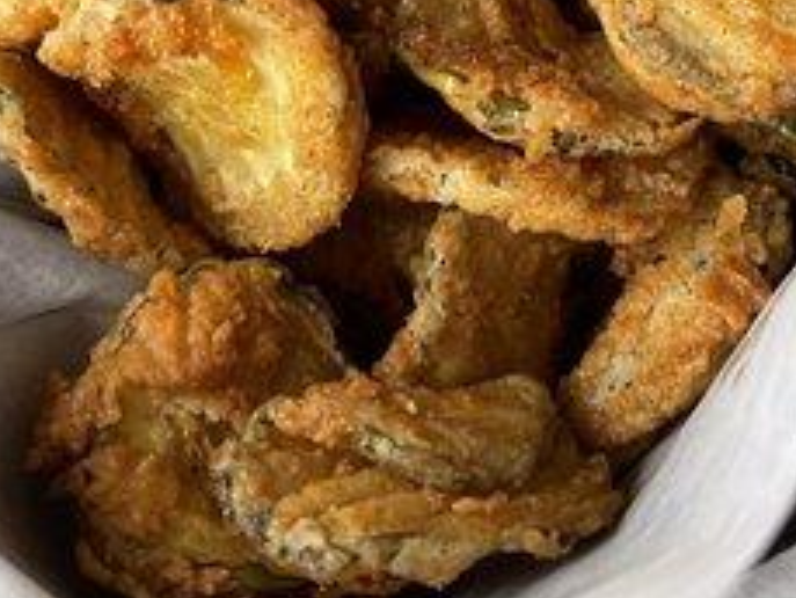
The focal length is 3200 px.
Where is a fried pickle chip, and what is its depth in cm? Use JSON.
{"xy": [408, 481], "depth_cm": 33.6}
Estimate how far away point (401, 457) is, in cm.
33.7
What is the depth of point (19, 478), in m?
0.359
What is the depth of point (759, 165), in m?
0.372
